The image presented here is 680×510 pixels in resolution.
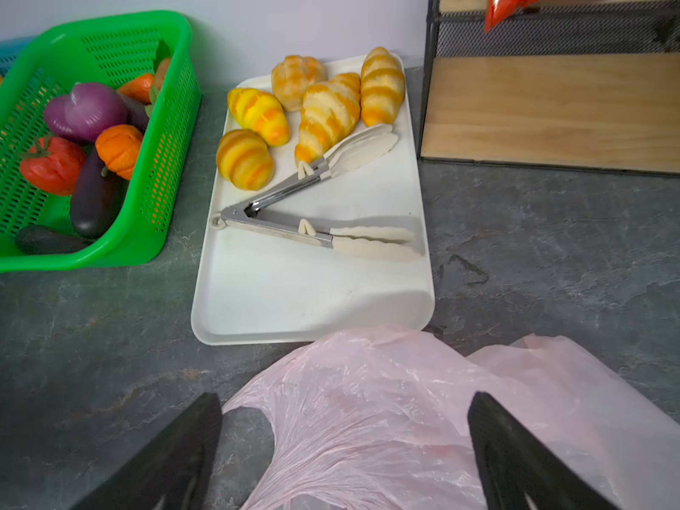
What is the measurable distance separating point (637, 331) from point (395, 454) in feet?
0.775

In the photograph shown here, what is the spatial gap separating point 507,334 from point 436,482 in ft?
0.443

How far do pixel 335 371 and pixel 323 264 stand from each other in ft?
0.360

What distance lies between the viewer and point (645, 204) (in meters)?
0.284

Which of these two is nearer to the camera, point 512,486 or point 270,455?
point 512,486

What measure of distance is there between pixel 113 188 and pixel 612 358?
1.922ft

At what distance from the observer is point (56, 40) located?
0.427 m

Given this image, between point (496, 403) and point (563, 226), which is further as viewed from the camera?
point (563, 226)

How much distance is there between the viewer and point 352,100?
1.179 ft

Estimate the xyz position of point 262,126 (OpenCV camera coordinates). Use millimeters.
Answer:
(-104, -164, 382)

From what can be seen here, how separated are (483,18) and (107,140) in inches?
17.43

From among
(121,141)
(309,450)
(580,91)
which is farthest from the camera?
(121,141)

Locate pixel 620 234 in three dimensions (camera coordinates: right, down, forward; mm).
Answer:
(280, -19, 280)

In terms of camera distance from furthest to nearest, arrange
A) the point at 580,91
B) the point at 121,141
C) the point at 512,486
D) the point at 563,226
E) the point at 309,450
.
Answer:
the point at 121,141 > the point at 580,91 > the point at 563,226 > the point at 309,450 > the point at 512,486

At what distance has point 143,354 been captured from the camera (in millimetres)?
342

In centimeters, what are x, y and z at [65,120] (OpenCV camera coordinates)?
(-39.7, -18.2, 41.3)

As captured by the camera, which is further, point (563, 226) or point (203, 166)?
point (203, 166)

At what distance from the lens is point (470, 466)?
239 mm

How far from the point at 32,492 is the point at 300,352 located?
328mm

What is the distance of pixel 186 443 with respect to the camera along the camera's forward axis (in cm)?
7.4

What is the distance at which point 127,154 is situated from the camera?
37.3 cm

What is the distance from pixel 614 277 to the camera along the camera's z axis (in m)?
0.269

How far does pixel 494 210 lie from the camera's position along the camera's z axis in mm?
313
